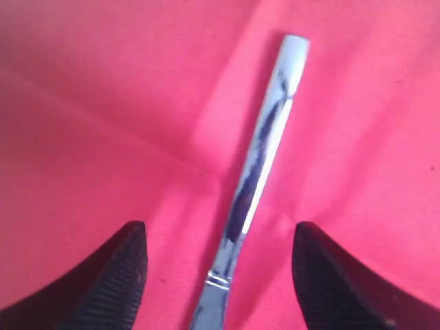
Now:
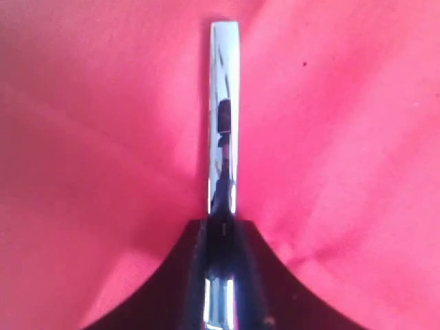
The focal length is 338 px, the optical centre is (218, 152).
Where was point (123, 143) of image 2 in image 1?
[137, 137]
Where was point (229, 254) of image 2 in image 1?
moved
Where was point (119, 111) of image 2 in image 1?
[132, 112]
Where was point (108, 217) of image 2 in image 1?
[128, 198]
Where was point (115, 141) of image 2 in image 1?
[130, 136]
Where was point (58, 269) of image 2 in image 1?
[89, 243]
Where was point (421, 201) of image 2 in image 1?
[380, 170]
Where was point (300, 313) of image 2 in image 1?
on the gripper
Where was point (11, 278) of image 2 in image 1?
[51, 253]
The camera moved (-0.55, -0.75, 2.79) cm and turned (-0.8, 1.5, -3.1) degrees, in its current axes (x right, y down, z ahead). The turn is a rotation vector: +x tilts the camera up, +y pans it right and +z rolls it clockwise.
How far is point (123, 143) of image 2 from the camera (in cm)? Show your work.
Same point in image 1: (137, 137)
Lens distortion: small
Corrected for the turn = (137, 137) rotated by (0.8, -1.5, 3.1) degrees = (129, 128)
Disparity in y = 128 - 143 = -15 px
Pixels from centre = 128 - 152 = -24 px
Depth = (focal length * move down - pixels from centre * move ahead) / disparity = (338 * (-0.75) - (-24) * 2.79) / (-15) = (-253.5 - (-66.96)) / (-15) = -186.54 / (-15) = 12.4 cm
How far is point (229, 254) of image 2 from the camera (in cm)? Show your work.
Same point in image 1: it moved, so can't triangulate
Estimated depth: about 11.1 cm
